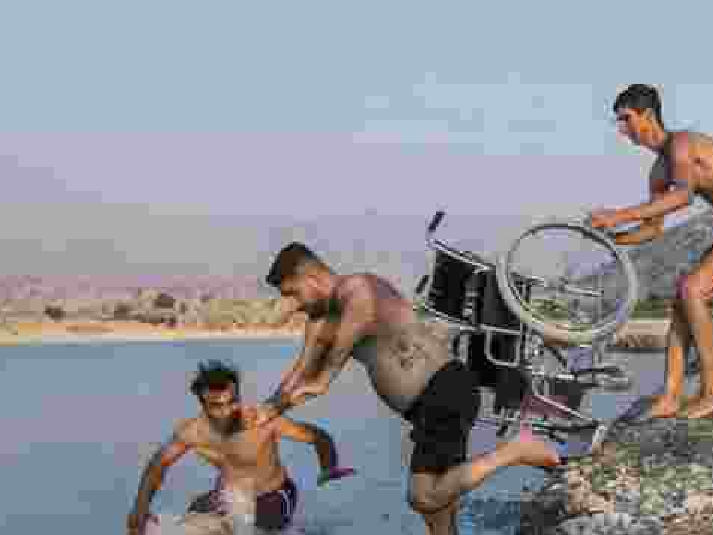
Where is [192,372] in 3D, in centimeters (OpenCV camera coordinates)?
(-593, 389, 4072)

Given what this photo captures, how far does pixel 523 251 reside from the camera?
7316 mm

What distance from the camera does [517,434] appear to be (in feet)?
24.7

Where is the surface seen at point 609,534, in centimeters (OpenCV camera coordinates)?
(143, 152, 599)

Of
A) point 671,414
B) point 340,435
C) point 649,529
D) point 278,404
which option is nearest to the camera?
point 649,529

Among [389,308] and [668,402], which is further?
[668,402]

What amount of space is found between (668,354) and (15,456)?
1241 cm

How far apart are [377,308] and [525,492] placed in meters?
6.26

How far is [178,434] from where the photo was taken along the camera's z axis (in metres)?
8.87

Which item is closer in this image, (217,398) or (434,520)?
(434,520)

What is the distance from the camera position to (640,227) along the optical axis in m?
7.56

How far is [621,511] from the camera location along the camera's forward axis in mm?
6257

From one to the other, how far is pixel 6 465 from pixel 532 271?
467 inches

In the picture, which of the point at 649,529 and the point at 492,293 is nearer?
the point at 649,529

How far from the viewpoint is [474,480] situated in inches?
272

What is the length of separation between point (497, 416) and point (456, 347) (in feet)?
2.04

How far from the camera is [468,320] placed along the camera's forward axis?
7.48m

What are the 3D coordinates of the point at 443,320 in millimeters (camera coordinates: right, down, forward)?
(601, 367, 7480)

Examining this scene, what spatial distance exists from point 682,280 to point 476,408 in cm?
212

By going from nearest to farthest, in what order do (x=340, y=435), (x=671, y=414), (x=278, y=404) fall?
1. (x=278, y=404)
2. (x=671, y=414)
3. (x=340, y=435)

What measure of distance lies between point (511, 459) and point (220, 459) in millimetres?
2919

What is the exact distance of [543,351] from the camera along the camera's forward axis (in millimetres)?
7586

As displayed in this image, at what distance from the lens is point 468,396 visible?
702 cm
